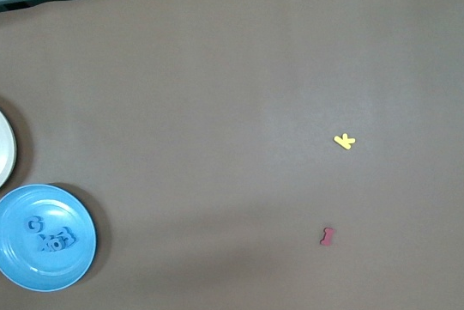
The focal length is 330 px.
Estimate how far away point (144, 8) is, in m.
0.580
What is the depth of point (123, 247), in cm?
62.1
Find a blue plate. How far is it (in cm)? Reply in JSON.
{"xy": [45, 238], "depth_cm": 60.8}
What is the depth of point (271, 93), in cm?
58.9
